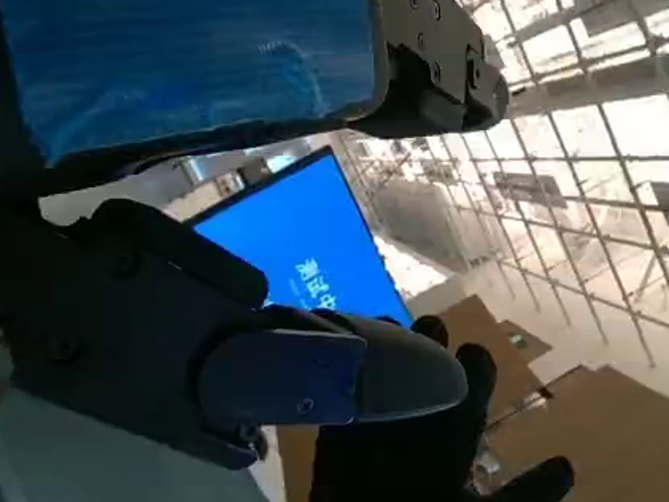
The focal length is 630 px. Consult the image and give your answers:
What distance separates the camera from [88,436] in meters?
1.090

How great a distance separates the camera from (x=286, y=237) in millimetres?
1405

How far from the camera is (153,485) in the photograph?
3.663 feet

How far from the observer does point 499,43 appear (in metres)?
4.128

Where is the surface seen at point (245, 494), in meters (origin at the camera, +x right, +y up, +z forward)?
(-0.152, -0.421, 1.120)

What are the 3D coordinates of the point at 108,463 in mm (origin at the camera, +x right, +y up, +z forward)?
(-378, -356, 1102)

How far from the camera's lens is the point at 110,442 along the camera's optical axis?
1.096 meters

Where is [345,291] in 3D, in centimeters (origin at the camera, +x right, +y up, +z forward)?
(2.9, -9.5, 150.5)

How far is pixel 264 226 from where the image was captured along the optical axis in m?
1.379

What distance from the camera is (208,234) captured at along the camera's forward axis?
134.7 centimetres

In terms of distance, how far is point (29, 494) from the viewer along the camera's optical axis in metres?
1.097

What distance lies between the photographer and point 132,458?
1.104 m
